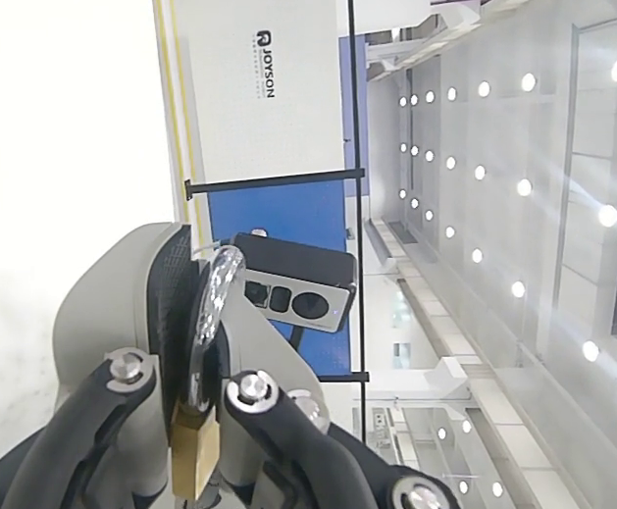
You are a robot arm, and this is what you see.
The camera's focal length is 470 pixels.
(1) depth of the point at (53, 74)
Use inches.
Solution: 13.2 inches
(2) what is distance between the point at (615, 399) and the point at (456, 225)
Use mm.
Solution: 2919 millimeters
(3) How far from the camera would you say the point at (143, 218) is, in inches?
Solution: 21.3 inches
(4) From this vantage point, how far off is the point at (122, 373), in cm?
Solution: 8.6 centimeters
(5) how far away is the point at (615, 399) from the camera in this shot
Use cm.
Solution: 460.4 centimeters
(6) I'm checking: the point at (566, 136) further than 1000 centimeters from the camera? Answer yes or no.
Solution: no
